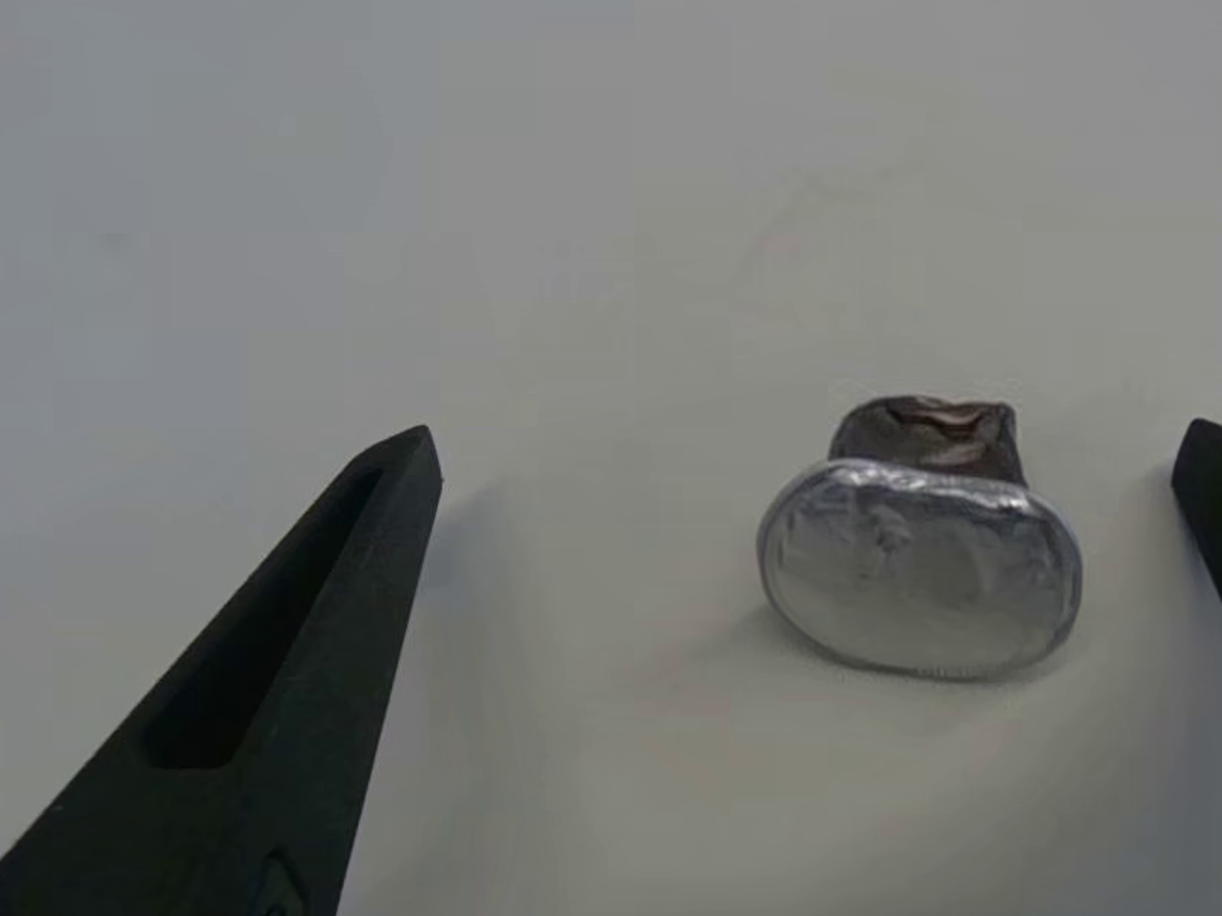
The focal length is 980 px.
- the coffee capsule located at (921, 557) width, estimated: 3.4 cm
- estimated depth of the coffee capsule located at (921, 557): 10.6 cm
